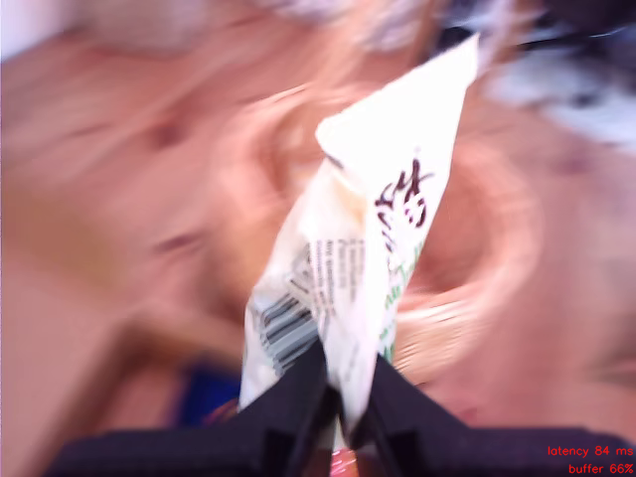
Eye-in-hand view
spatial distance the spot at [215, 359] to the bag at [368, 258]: 22.6 cm.
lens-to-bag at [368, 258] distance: 9.3 cm.
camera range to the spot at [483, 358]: 36.8 cm.
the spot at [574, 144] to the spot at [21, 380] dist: 60.7 cm.
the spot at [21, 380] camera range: 23.5 cm.
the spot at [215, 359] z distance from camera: 29.2 cm.
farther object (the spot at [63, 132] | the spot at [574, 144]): The spot at [574, 144].
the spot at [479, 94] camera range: 60.2 cm.
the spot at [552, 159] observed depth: 54.0 cm.
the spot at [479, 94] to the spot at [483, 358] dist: 38.2 cm.
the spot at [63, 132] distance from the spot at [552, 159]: 54.0 cm.
